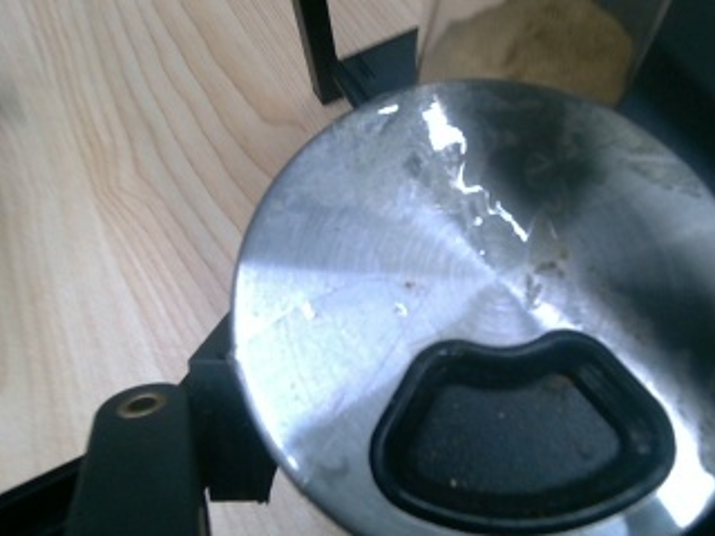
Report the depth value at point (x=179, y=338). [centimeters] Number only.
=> 18.7
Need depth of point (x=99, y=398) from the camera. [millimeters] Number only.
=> 180
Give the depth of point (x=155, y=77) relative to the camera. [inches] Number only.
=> 9.5
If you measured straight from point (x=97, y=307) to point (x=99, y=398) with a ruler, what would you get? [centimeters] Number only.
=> 3.5
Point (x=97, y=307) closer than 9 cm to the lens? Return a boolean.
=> false
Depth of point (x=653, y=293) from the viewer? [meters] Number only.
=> 0.066
